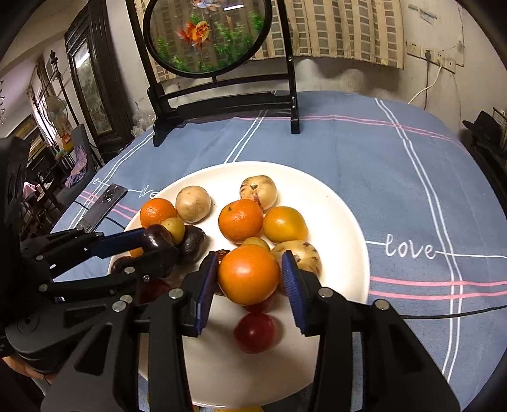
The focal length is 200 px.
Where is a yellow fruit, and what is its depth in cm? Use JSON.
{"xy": [284, 223], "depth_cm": 16.3}
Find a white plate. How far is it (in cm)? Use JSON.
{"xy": [273, 371], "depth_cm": 10.6}
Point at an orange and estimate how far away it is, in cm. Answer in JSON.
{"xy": [249, 271], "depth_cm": 9.2}
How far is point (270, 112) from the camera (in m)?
0.434
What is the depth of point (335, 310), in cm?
6.4
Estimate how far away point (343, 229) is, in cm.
16.0
